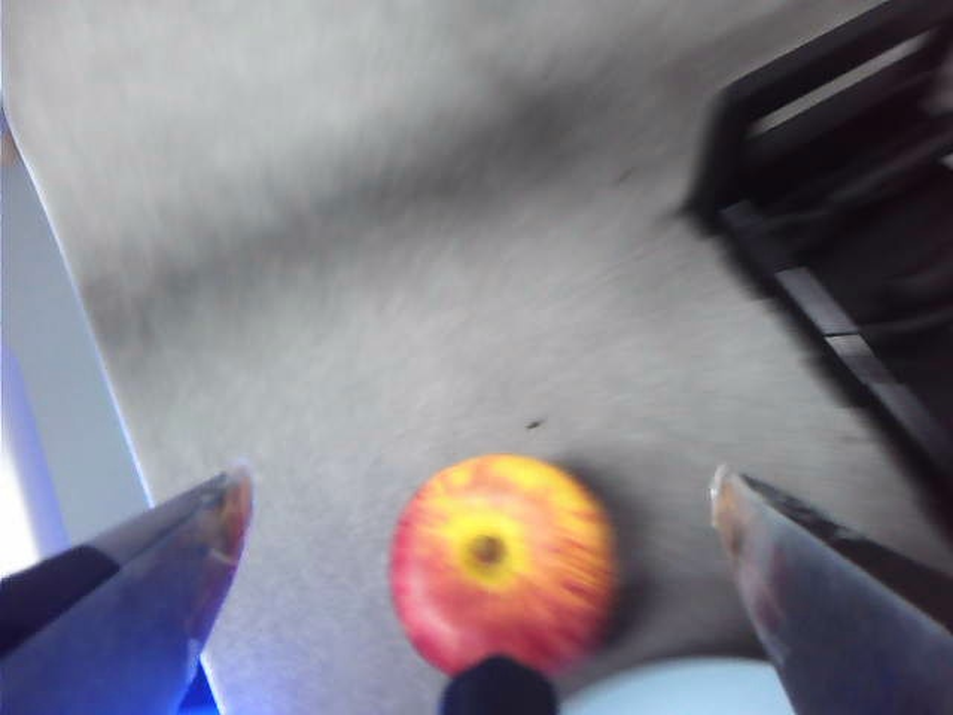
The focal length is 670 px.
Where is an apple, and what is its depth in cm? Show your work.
Position in the image: (505, 560)
Edge pixels: (501, 454), (504, 652)
Size in the image = sqrt((504 - 501)^2 + (652 - 454)^2) = 198 px
Physical size: about 6.4 cm
Depth = focal length * physical size / size in the image = 670 * 6.4 / 198 = 21.7 cm
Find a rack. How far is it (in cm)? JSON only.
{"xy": [850, 224], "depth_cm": 25.6}
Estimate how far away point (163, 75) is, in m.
0.357
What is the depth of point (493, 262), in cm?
29.6
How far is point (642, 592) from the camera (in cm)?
24.3
